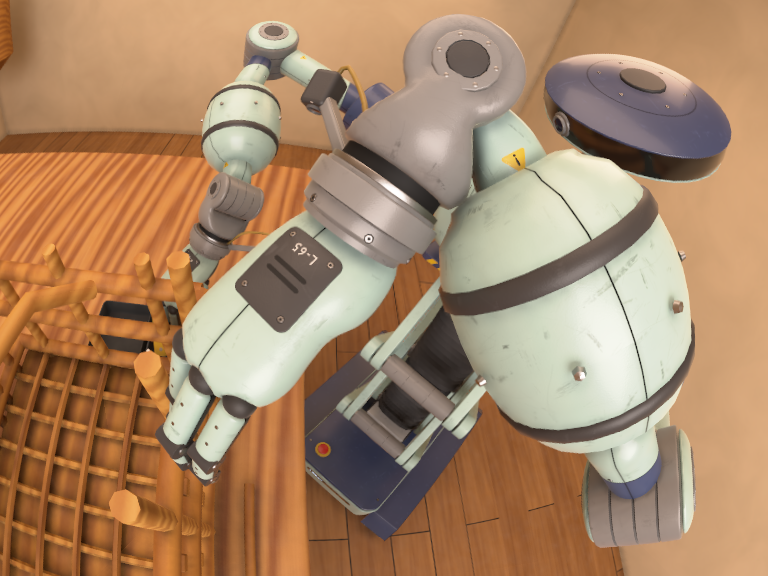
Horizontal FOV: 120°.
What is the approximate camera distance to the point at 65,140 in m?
1.861

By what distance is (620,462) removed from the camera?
161 mm

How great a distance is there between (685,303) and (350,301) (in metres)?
0.146

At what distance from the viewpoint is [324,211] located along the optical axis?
0.145 m

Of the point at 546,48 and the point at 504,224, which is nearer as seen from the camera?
the point at 504,224

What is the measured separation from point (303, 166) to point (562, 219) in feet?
7.896

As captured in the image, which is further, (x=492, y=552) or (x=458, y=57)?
(x=492, y=552)

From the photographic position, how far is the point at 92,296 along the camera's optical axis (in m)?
0.257

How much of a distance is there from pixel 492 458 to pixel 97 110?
3.292 meters

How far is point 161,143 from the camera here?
2.096 m

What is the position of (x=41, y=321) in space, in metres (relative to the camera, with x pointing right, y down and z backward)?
(-0.506, 0.050, -0.374)

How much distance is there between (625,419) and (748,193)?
1522 millimetres

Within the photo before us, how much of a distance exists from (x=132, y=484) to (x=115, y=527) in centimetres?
7.6

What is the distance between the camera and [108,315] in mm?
567

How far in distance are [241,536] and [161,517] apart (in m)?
0.312

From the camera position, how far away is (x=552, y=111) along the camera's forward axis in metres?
0.387

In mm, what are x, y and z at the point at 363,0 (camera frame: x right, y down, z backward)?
(-122, -1711, -1718)

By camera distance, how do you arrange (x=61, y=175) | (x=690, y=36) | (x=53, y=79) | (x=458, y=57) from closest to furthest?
(x=458, y=57), (x=61, y=175), (x=690, y=36), (x=53, y=79)

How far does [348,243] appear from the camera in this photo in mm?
147

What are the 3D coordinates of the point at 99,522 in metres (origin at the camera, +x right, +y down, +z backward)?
(-0.408, 0.336, -0.337)

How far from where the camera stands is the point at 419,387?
673 mm

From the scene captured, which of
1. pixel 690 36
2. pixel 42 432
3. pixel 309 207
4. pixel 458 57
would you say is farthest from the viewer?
pixel 690 36

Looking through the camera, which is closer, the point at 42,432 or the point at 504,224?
the point at 504,224
